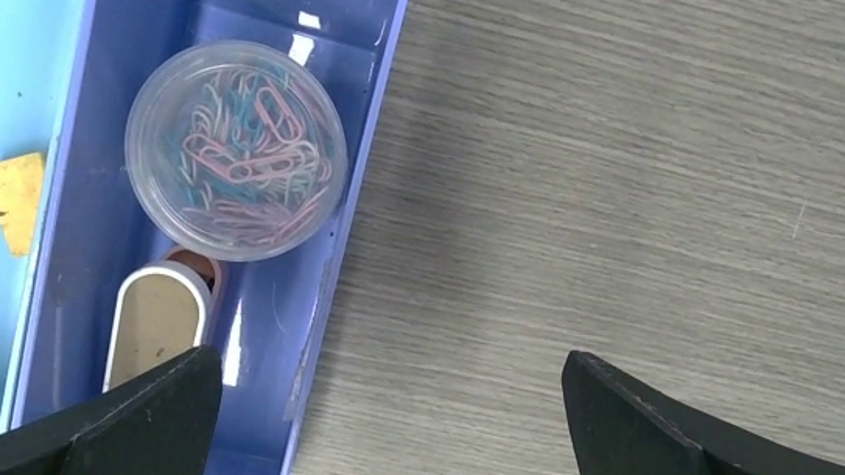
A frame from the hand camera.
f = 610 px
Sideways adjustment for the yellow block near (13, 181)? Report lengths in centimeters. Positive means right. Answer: -12.8
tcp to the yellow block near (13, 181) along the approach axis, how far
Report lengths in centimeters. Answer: 7.6
